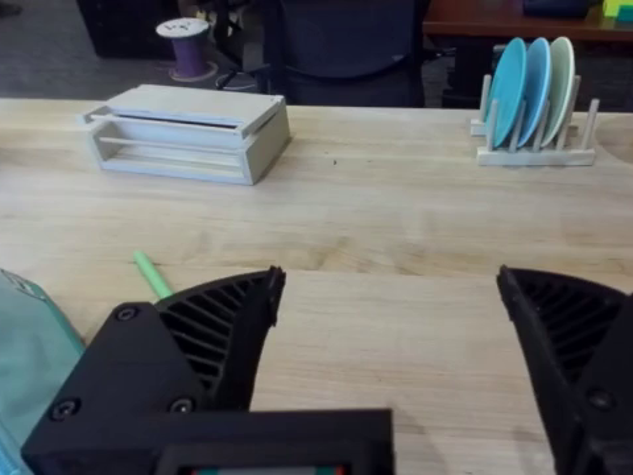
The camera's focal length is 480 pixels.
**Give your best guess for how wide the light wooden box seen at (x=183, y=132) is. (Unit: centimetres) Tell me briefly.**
10.1 cm wide.

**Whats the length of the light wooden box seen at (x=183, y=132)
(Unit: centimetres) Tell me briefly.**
I make the light wooden box seen at (x=183, y=132) about 21.1 cm.

